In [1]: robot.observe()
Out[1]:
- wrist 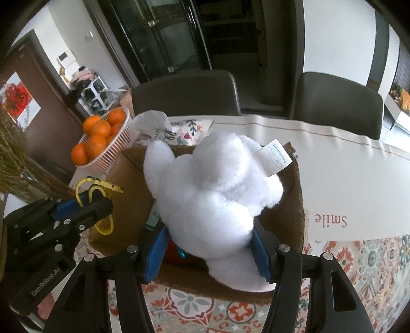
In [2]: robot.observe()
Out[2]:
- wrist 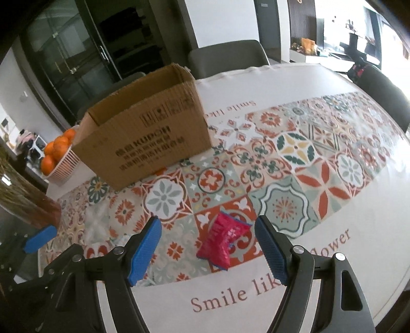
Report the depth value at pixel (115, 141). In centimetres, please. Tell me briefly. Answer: 22 centimetres or so.
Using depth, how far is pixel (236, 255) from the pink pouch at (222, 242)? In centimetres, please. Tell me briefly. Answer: Roughly 4 centimetres.
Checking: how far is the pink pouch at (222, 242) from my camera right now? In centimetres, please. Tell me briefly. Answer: I'd estimate 19 centimetres.
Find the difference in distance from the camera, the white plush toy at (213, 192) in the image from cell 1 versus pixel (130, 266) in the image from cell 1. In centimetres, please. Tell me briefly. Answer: The white plush toy at (213, 192) in the image from cell 1 is farther by 3 centimetres.
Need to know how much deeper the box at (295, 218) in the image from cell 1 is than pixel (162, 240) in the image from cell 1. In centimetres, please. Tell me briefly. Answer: Around 3 centimetres, I think.
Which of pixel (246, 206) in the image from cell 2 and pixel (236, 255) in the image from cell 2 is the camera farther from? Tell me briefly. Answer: Pixel (246, 206) in the image from cell 2.
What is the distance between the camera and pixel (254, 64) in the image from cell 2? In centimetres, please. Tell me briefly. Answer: About 56 centimetres from the camera.
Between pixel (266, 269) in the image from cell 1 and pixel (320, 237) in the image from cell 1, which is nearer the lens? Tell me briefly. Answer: Pixel (266, 269) in the image from cell 1, by the look of it.
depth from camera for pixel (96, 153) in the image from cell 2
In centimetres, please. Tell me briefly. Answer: Roughly 21 centimetres from the viewpoint.
